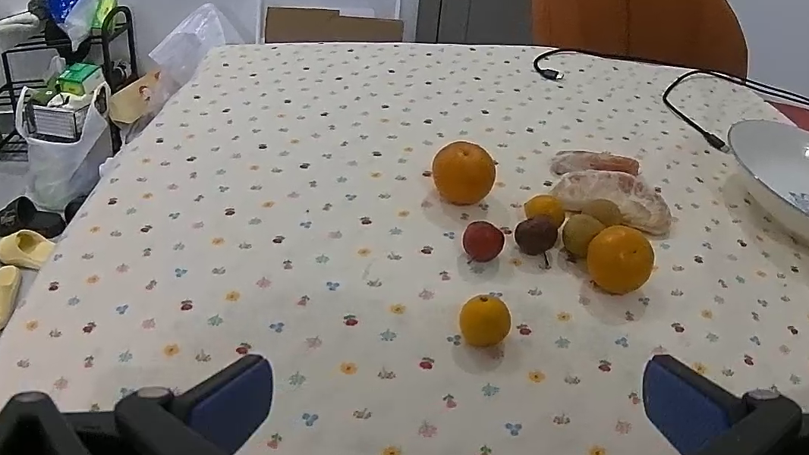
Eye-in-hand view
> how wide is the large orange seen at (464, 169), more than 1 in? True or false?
True
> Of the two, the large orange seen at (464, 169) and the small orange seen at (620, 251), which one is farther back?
The large orange
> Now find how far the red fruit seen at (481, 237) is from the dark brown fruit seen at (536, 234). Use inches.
1.4 in
